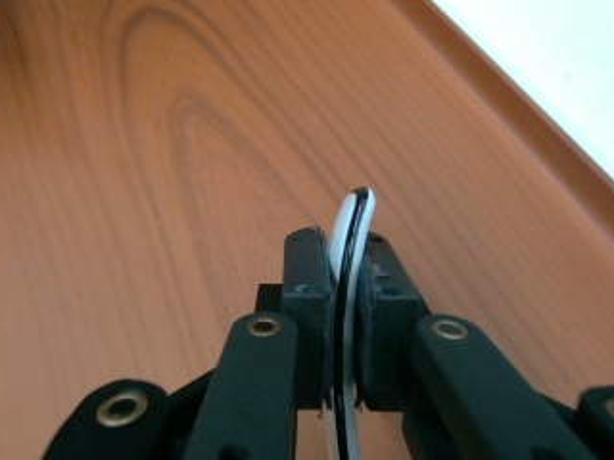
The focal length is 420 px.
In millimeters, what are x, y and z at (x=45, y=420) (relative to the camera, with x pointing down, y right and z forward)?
(61, -84, 130)

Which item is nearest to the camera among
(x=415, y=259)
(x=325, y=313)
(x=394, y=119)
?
(x=325, y=313)

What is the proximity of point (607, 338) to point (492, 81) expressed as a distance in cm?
10.6

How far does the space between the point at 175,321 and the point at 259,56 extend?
0.128m

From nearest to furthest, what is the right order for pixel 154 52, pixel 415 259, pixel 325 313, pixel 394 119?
pixel 325 313
pixel 415 259
pixel 394 119
pixel 154 52

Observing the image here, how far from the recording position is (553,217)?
155 mm

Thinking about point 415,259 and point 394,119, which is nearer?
point 415,259

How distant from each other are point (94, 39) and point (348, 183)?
0.152 m

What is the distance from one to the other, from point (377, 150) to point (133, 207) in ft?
0.330

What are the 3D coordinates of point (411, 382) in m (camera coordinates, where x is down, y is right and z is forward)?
(0.026, 0.018, 0.073)

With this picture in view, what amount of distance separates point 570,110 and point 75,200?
0.685 ft

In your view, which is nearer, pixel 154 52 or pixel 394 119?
pixel 394 119

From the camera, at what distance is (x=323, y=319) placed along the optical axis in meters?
0.077

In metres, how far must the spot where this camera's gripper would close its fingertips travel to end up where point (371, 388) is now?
0.042

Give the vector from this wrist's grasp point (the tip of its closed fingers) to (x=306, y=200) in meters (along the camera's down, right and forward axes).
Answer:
(-0.018, -0.005, 0.049)

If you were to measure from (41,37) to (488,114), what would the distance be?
221mm

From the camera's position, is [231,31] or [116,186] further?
[231,31]

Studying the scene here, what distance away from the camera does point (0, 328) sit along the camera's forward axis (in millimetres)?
144

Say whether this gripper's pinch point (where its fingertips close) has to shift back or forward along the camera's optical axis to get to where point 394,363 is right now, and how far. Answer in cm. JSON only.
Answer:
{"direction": "back", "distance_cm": 3.6}

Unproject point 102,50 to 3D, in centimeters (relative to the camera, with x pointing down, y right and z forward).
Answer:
(-8.9, -10.2, 20.2)

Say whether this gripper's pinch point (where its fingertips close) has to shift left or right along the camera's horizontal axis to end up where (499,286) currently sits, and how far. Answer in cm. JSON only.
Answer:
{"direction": "right", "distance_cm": 6.1}

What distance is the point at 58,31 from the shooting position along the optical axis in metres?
0.210

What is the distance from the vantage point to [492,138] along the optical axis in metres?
0.171

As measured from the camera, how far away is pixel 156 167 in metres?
0.171

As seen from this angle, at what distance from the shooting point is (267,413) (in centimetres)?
5.1

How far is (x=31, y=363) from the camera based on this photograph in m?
0.138

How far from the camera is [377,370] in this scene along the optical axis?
0.077m
